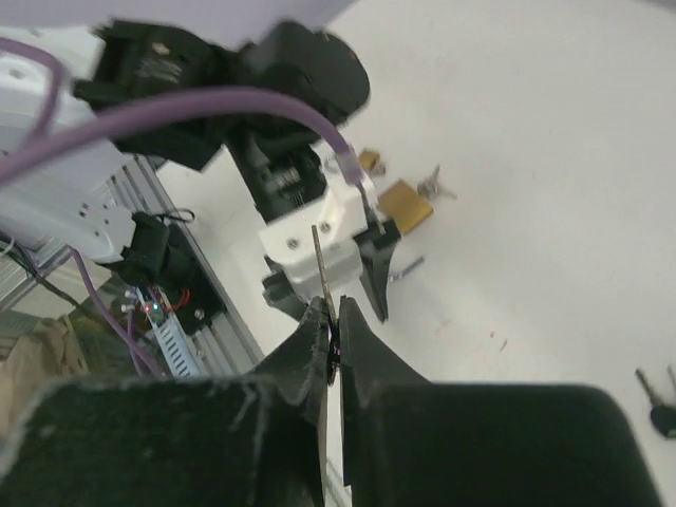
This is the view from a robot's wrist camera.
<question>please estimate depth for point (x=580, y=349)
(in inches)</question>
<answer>It's 16.7 inches away.</answer>
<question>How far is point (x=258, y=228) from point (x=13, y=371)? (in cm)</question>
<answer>approx 73.6 centimeters</answer>
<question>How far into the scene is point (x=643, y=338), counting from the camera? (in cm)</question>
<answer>The camera is 40.8 centimeters from point (x=643, y=338).</answer>
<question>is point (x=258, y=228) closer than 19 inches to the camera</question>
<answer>nope</answer>
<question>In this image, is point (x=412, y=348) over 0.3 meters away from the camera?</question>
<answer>yep</answer>
